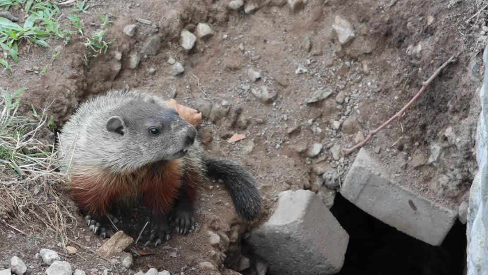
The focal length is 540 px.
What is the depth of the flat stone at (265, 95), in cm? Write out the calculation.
Endpoints: (252, 88), (275, 99)
True size ~ 24.4 cm
Size in the image = sqrt((275 - 252)**2 + (99 - 88)**2) = 25 px
Distance = focal length * true size / size in the image = 540 * 24.4 / 25 = 527.0 cm
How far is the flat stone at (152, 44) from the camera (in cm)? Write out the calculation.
Endpoints: (142, 46), (160, 46)
True size ~ 17.3 cm
Size in the image = 160 - 142 = 18 px
Distance = focal length * true size / size in the image = 540 * 17.3 / 18 = 519.0 cm
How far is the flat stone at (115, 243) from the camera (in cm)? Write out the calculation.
Endpoints: (102, 256), (126, 234)
True size ~ 23.8 cm
Size in the image = sqrt((126 - 102)**2 + (256 - 234)**2) = 33 px
Distance = focal length * true size / size in the image = 540 * 23.8 / 33 = 389.5 cm
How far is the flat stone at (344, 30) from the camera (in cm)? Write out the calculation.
Endpoints: (336, 15), (349, 42)
True size ~ 28.7 cm
Size in the image = sqrt((349 - 336)**2 + (42 - 15)**2) = 30 px
Distance = focal length * true size / size in the image = 540 * 28.7 / 30 = 516.6 cm
